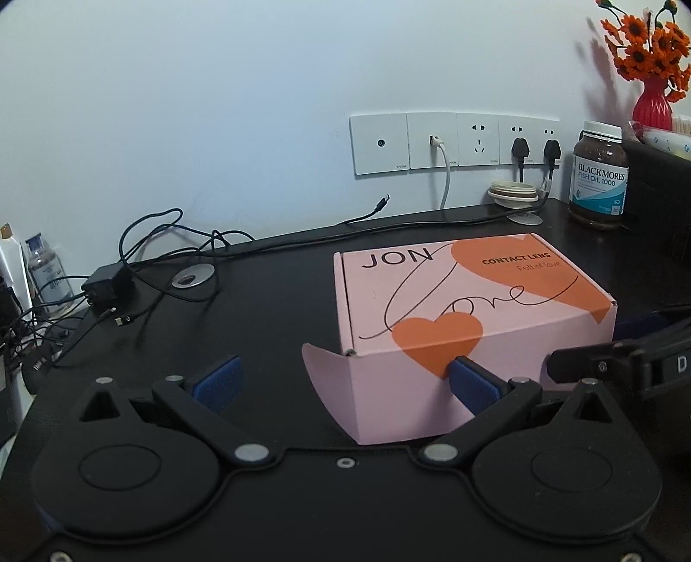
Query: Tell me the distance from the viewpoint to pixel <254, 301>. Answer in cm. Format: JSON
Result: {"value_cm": 32}
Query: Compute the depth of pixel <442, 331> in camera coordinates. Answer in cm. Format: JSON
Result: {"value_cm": 15}
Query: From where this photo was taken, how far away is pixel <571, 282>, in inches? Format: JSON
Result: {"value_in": 7}
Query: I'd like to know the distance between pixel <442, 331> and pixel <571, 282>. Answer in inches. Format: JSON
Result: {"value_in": 4}
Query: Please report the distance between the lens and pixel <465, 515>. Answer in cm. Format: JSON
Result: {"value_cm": 4}
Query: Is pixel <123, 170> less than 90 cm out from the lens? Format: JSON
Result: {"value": true}
